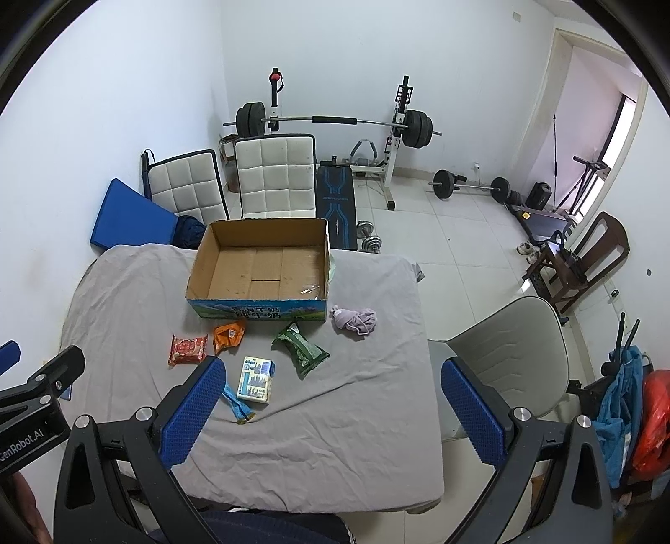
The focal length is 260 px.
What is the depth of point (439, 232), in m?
1.983
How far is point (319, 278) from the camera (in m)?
0.723
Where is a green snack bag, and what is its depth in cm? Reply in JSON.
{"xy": [305, 355], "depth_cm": 56.9}
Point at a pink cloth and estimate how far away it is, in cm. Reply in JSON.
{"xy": [361, 322], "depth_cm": 64.6}
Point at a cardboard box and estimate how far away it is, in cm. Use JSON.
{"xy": [254, 269], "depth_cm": 72.5}
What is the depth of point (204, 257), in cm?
64.5
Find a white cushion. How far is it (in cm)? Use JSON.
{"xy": [275, 167], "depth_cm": 117.8}
